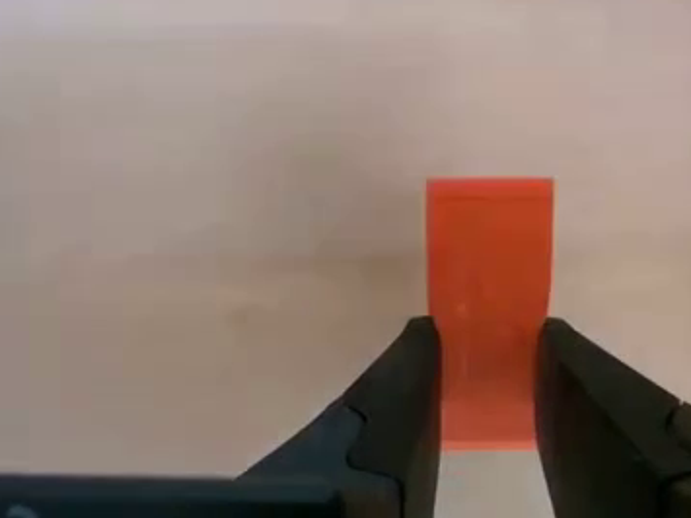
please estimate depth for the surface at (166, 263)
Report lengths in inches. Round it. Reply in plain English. The camera is 5 inches from the surface at (166, 263).
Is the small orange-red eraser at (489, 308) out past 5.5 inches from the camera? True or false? false
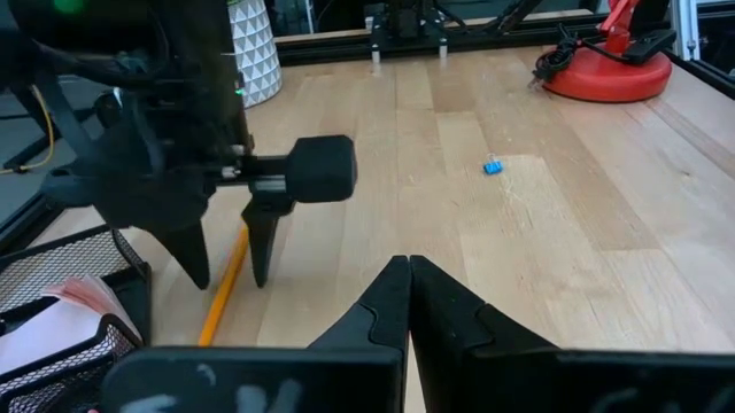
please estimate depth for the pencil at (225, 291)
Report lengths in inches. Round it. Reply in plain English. The camera is 11 inches from the pencil at (225, 291).
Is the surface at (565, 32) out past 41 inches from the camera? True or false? false
